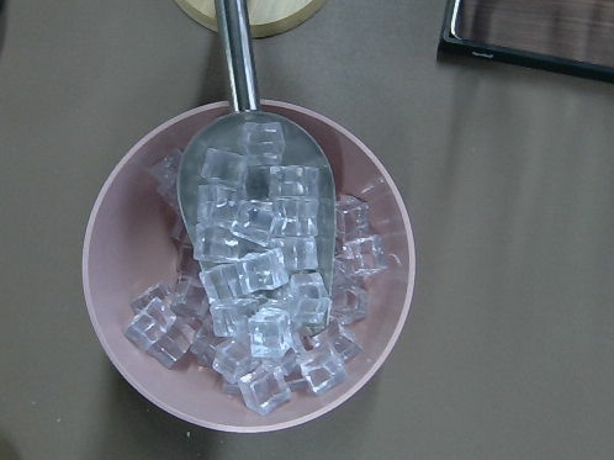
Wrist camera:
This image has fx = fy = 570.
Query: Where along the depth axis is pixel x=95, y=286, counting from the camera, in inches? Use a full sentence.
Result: The estimated depth of pixel x=95, y=286 from the camera is 13.3 inches.
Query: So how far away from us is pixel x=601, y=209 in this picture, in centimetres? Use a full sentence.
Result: The range from the camera to pixel x=601, y=209 is 43.7 centimetres.
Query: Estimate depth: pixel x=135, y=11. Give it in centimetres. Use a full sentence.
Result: The distance between the lens and pixel x=135, y=11 is 45.0 centimetres.
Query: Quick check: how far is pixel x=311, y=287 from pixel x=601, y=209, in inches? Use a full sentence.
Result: Measured point to point, pixel x=311, y=287 and pixel x=601, y=209 are 9.5 inches apart.
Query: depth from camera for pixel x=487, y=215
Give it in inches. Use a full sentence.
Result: The distance between the lens and pixel x=487, y=215 is 17.1 inches.
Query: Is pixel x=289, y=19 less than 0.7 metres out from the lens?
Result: Yes.
